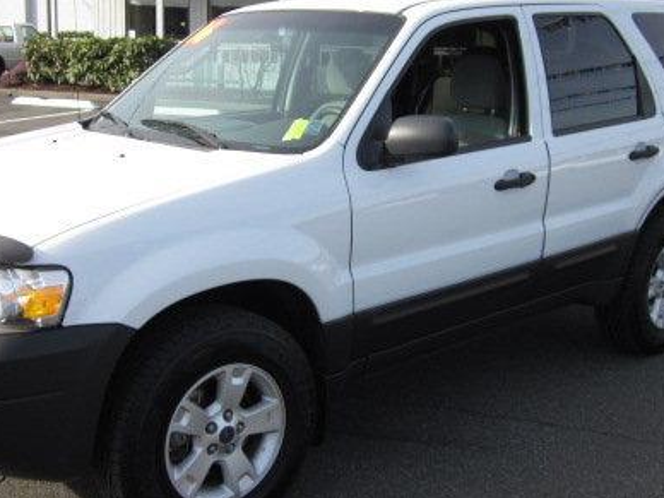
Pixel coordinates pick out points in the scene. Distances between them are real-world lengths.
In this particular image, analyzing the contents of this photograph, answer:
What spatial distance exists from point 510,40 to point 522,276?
3.45 feet

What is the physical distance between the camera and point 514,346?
17.5 ft

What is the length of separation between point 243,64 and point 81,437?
2.01 m

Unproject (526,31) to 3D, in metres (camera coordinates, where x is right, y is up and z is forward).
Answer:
(0.87, 0.97, 4.21)

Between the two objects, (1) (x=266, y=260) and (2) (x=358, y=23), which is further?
(2) (x=358, y=23)

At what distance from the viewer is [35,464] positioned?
2737 mm

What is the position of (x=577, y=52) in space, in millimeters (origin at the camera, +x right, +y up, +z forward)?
(1166, 936, 4494)

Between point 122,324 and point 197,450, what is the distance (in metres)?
0.60

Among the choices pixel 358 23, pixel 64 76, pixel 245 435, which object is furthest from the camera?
pixel 64 76

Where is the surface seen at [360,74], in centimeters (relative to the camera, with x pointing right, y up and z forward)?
(11, 68, 366)

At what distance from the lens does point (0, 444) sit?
2672 mm

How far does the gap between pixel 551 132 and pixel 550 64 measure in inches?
12.6

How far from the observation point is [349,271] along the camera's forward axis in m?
3.43

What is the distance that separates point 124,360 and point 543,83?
234cm

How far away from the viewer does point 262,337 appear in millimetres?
3151

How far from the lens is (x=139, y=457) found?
9.49 ft

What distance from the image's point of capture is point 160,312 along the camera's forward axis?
115 inches

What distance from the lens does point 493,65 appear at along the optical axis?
4.17m

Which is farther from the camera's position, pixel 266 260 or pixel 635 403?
pixel 635 403

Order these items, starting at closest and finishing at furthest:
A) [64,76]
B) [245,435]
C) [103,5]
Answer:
[245,435] → [64,76] → [103,5]

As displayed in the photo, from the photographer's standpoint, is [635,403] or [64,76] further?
[64,76]

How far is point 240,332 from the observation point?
308 centimetres

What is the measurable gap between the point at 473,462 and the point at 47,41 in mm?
19833
